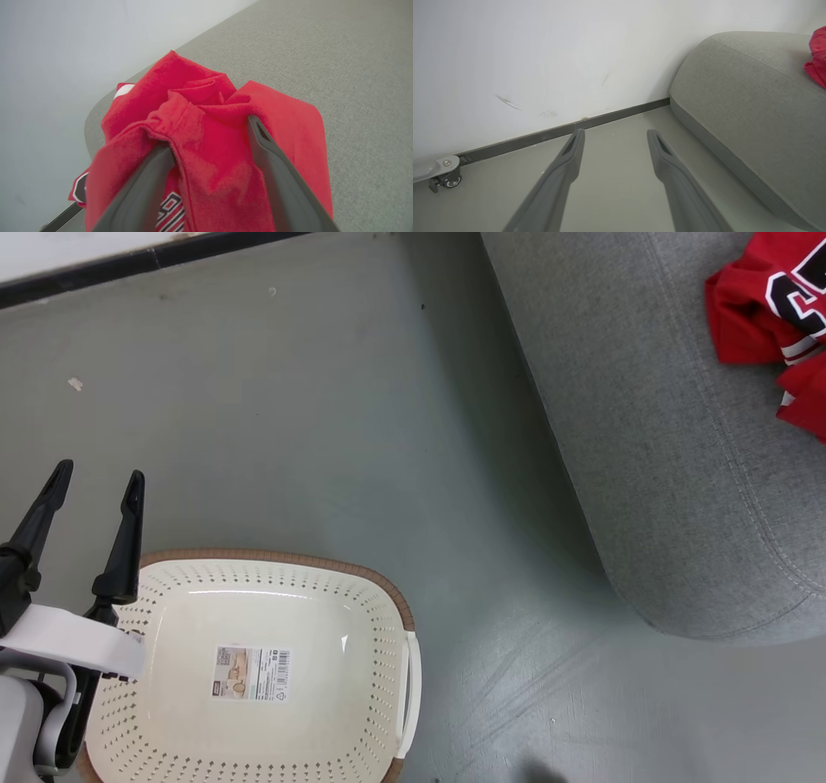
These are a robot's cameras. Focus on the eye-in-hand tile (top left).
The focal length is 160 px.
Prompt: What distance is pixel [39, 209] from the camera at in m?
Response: 0.486 m

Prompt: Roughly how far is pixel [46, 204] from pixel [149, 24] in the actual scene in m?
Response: 0.659 m

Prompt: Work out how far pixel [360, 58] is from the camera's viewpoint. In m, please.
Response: 0.223 m

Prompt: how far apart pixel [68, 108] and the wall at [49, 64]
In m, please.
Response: 0.119 m

